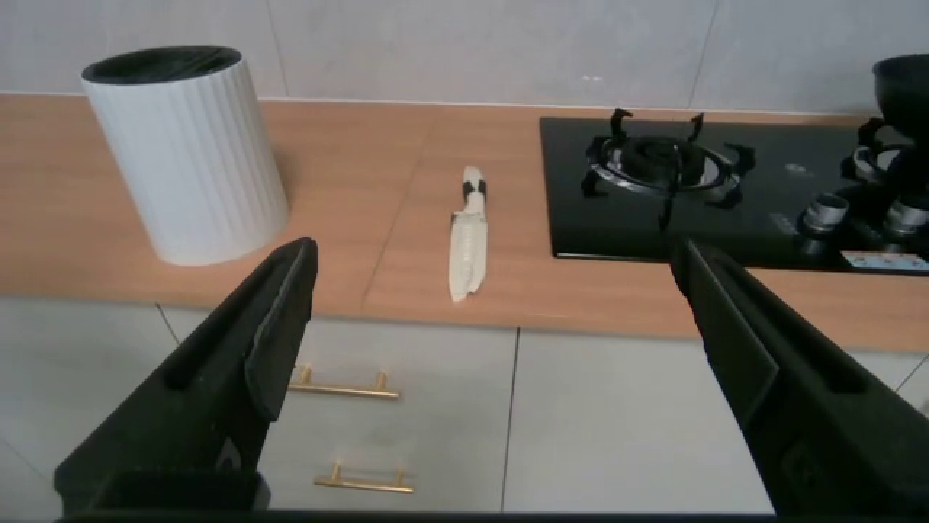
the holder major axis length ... 229 mm
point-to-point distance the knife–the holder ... 289 mm
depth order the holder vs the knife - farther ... the knife
